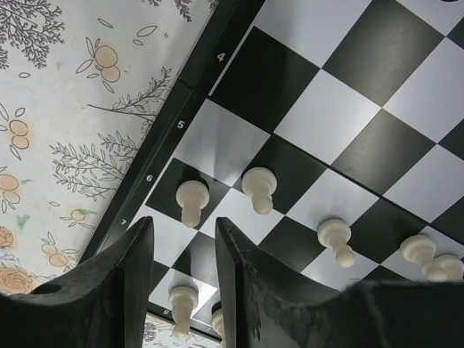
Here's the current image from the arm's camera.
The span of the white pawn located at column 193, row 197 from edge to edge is 14 mm.
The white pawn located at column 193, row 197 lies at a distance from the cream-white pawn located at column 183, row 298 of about 71 mm.
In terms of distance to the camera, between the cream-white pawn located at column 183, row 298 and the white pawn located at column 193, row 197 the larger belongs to the cream-white pawn.
